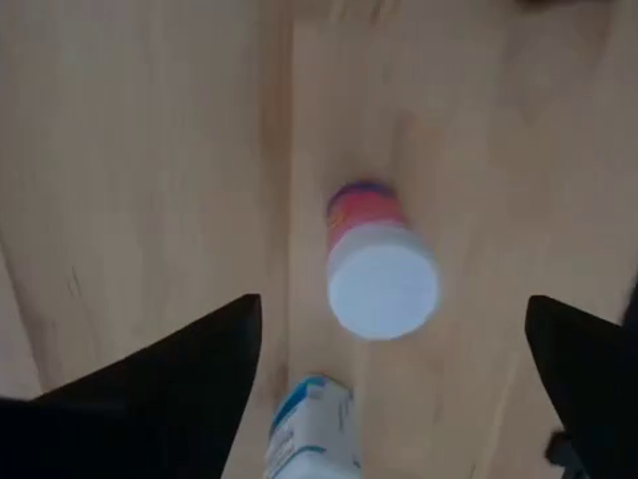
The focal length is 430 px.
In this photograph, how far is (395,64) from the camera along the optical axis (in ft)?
0.617

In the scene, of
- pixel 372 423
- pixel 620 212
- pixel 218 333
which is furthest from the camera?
pixel 372 423

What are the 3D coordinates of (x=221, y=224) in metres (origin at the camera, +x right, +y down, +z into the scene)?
(-0.047, -0.007, 0.218)

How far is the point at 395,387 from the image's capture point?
25.9 centimetres

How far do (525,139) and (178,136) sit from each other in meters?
0.163

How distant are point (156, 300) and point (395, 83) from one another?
0.162 metres

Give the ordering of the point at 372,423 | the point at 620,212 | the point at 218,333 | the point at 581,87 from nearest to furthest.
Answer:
the point at 218,333 → the point at 581,87 → the point at 620,212 → the point at 372,423

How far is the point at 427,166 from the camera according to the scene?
206 mm

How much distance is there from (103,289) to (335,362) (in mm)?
130

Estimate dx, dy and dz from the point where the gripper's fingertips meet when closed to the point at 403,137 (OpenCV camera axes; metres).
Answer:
(0.019, -0.068, 0.093)

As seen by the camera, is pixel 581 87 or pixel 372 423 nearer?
pixel 581 87

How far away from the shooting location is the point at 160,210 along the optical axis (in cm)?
21.5

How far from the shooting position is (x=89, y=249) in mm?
223

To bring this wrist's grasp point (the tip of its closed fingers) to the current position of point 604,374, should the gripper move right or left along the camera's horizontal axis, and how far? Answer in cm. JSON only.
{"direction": "right", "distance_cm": 3.1}

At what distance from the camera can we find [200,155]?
0.205 meters

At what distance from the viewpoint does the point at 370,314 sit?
14.9 cm

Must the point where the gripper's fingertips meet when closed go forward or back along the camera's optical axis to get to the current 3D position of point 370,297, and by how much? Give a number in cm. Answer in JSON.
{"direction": "forward", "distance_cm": 3.8}

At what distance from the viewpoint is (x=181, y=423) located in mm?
69

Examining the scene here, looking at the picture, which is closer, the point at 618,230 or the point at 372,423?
the point at 618,230

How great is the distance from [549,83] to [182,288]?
207 mm

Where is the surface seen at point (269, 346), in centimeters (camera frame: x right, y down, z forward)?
(-2.7, 6.0, 24.6)

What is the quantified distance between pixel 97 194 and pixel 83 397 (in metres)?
0.172

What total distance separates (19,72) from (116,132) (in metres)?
0.042

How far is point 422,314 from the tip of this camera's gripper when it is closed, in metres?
0.044

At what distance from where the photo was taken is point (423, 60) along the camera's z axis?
7.38 inches

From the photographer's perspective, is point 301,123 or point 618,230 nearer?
point 301,123

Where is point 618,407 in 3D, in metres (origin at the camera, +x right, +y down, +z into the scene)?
(0.053, 0.030, 0.070)
